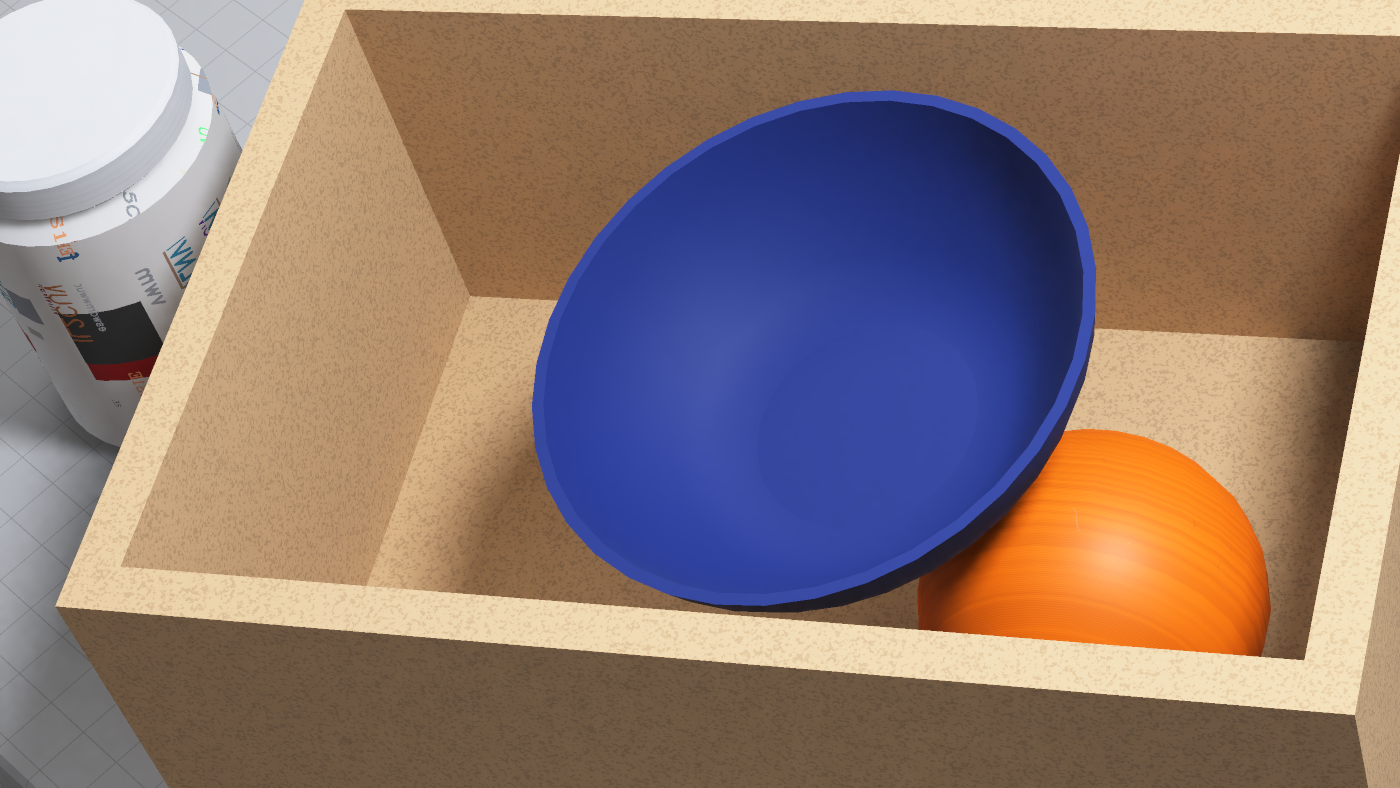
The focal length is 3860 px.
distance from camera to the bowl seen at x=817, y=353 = 939 mm
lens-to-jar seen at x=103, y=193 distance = 992 mm
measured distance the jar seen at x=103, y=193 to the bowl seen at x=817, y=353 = 194 mm
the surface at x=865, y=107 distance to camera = 923 mm
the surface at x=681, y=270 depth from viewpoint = 942 mm
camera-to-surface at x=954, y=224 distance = 927 mm
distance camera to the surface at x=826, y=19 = 948 mm
